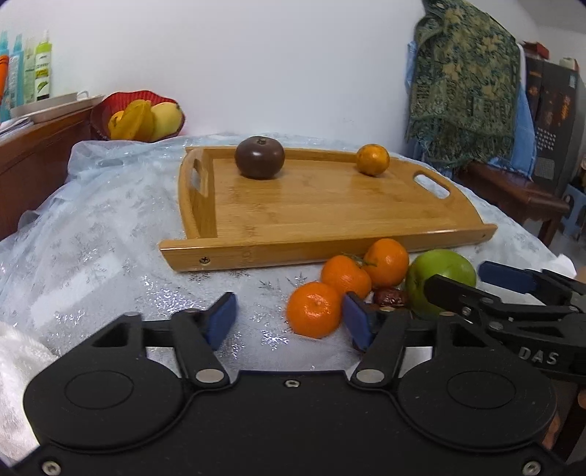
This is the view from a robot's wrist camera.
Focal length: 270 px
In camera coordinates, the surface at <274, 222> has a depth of 25.6 cm.
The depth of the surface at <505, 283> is 18.5 cm.
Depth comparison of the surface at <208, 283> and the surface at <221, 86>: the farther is the surface at <221, 86>.
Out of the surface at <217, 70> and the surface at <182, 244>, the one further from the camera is the surface at <217, 70>.
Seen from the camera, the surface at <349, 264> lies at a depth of 19.0 cm.
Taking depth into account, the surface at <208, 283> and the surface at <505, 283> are 25.1 cm apart.
